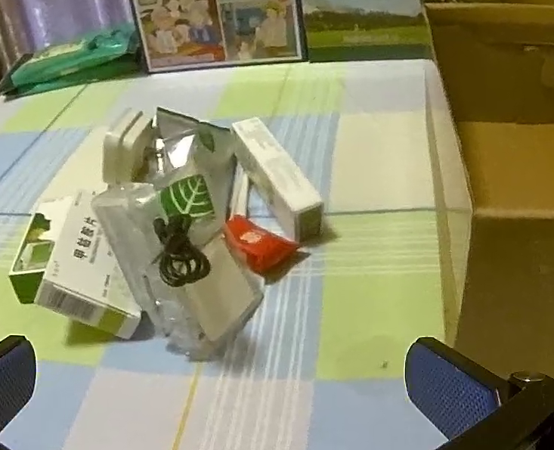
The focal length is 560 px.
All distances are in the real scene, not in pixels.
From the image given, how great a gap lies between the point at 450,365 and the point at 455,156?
0.212m

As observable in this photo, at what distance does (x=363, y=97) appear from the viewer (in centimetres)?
63.2

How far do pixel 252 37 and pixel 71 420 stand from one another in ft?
1.779

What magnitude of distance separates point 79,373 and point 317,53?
1.695 feet

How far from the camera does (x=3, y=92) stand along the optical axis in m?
0.734

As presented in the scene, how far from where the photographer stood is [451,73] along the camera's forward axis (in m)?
0.531

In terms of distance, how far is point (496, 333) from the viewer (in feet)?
0.936

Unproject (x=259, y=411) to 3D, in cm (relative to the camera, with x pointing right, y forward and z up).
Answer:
(-0.9, 32.4, -11.1)

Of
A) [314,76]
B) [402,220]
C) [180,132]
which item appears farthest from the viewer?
[314,76]

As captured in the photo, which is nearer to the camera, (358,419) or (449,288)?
(358,419)

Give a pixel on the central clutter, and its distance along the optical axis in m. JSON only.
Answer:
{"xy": [177, 228], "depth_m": 0.348}

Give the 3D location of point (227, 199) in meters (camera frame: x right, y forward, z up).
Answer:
(-0.043, 0.492, 0.022)

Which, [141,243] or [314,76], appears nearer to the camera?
[141,243]

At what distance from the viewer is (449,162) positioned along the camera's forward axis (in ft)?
1.091

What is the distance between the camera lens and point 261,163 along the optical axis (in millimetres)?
461

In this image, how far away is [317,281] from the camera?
412 mm

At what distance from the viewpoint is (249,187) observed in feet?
1.671

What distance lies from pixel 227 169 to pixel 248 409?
253mm
